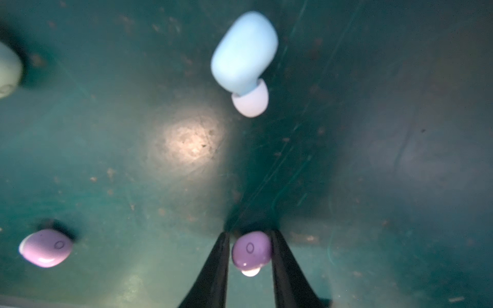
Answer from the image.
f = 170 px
The blue earbud @ 243,58 — how much sideways and how much up or down to line up (inches)? Roughly is fine. Left: 0 inches / up: 3 inches
